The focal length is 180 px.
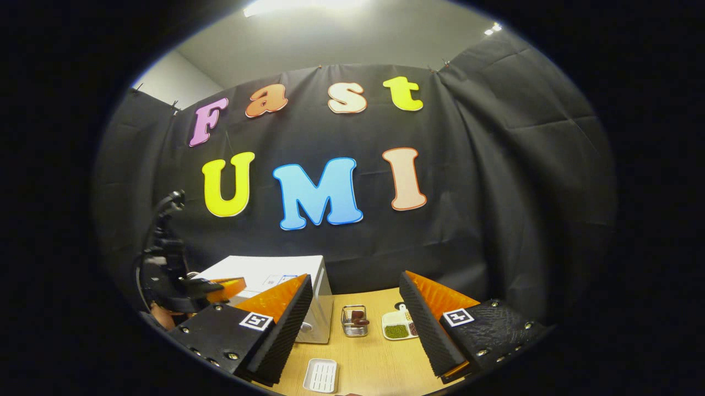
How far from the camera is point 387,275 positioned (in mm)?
684

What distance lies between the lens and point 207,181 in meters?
0.621

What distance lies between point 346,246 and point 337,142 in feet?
1.616

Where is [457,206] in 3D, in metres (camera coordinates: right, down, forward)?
(0.474, 0.025, 0.704)

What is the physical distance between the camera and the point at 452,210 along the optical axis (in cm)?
70.8

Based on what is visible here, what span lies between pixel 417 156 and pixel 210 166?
3.213ft

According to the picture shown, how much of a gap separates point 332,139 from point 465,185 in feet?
2.104

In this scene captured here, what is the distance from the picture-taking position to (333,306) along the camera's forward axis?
1.839 ft

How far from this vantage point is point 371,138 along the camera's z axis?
2.352 feet

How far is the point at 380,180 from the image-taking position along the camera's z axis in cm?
71.3

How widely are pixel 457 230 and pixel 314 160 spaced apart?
2.352ft

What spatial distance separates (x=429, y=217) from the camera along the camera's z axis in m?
0.717

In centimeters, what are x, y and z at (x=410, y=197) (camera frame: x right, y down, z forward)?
(23.9, -2.2, 71.6)

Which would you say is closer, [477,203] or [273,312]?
[273,312]

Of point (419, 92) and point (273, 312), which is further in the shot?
point (419, 92)

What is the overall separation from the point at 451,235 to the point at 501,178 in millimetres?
369

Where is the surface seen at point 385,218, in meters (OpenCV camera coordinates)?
(0.132, 0.076, 0.707)

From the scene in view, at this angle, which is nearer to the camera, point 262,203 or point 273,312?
point 273,312

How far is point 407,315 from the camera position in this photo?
443 millimetres

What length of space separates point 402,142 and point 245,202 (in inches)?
29.46

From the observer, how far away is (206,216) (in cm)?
62.1
